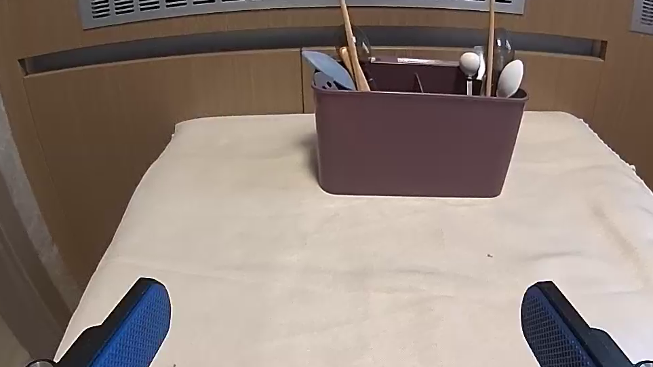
(1) What is the depth value of the chopstick at (351, 49)? Reply in plain English.
Solution: Relative to the camera, the chopstick at (351, 49) sits at a depth of 372 mm.
(2) will need to grip the maroon utensil holder, how wide is it
Reply in plain English.
Solution: The maroon utensil holder is roughly 174 mm across.
(3) Tell me the distance between the camera and the maroon utensil holder. Reply in plain English.
Solution: Seen from the camera, the maroon utensil holder lies at a depth of 346 mm.
